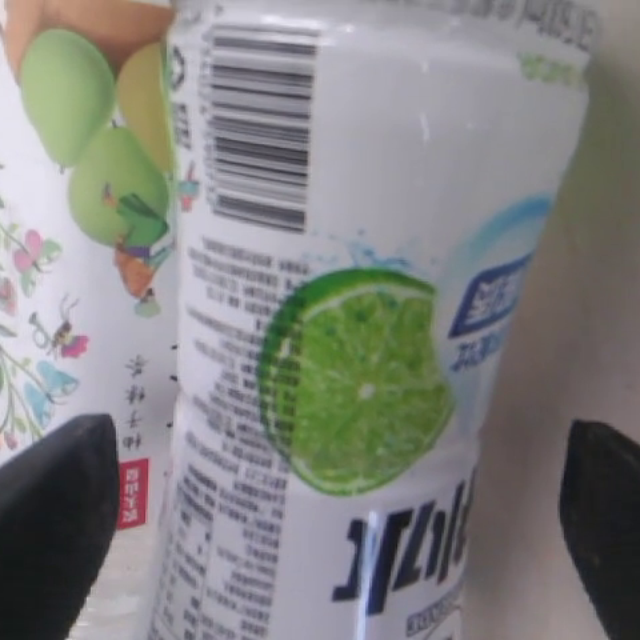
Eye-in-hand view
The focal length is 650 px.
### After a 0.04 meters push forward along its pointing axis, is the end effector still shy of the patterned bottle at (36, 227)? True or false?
false

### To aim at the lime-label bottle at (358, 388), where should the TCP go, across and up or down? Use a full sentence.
To face the lime-label bottle at (358, 388) head-on, the hand should translate 0.001 meters right and 0.024 meters up.

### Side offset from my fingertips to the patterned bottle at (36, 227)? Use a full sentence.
Relative to the jaws, the side-to-side position of the patterned bottle at (36, 227) is 0.061 meters left.

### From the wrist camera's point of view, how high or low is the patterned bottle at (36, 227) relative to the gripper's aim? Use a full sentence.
To line the gripper up with the patterned bottle at (36, 227) in its own frame, it must move 0.038 meters up.

